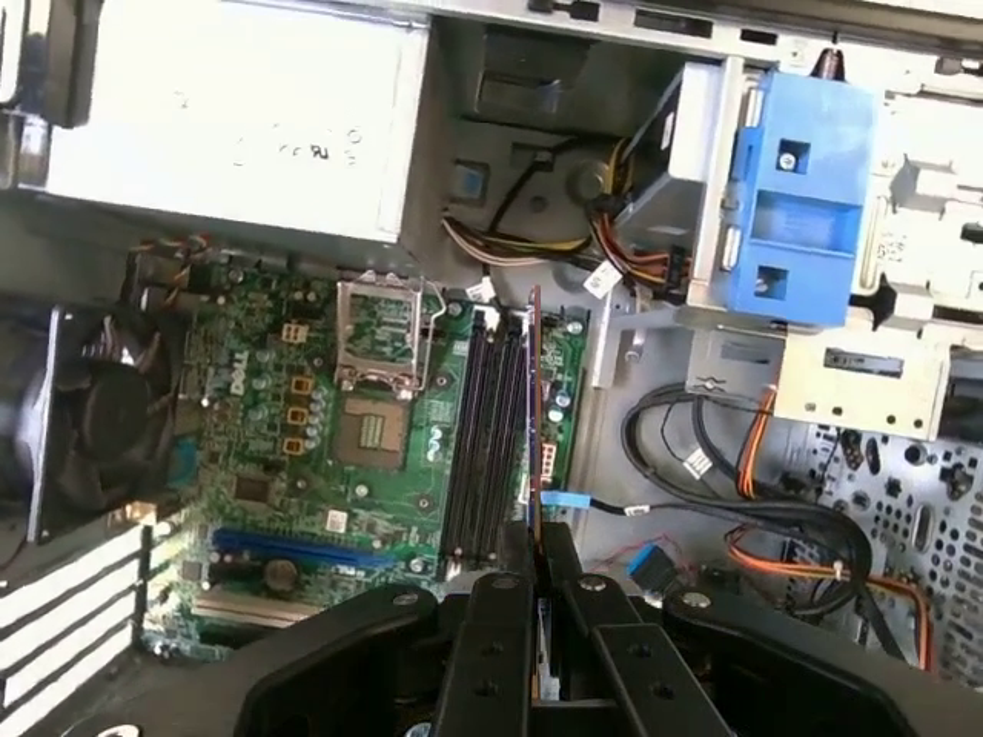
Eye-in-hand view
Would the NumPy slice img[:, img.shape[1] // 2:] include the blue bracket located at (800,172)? Yes
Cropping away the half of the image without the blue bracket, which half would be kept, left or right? Right
